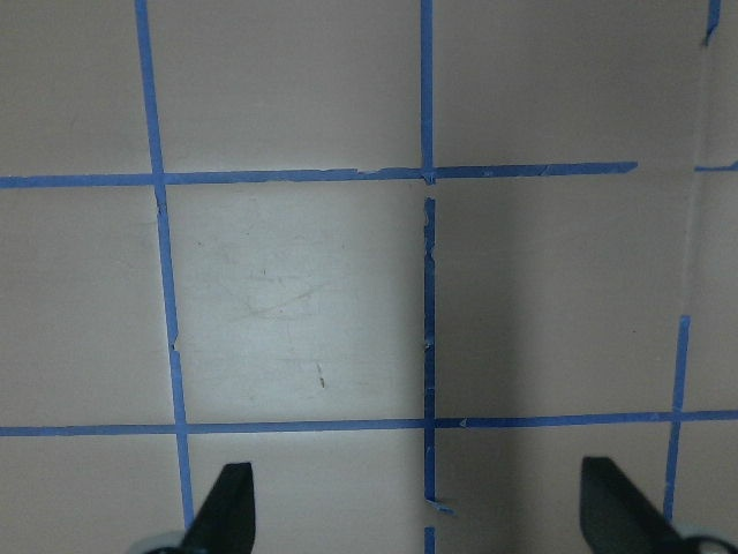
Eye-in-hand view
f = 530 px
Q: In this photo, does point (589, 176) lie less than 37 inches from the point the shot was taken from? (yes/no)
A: yes
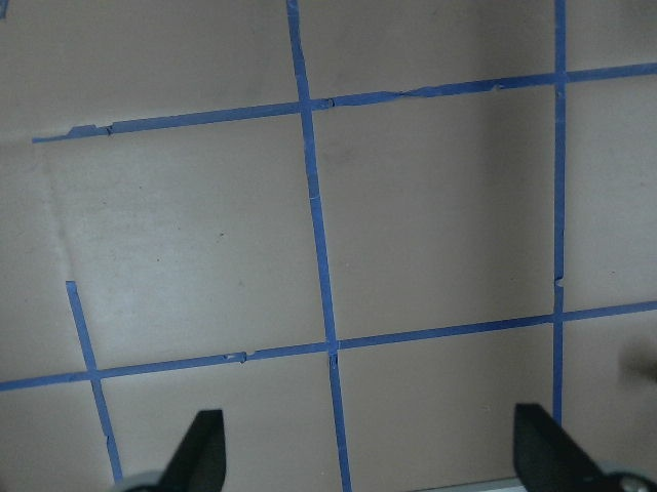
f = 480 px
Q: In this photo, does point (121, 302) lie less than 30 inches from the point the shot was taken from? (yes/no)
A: yes
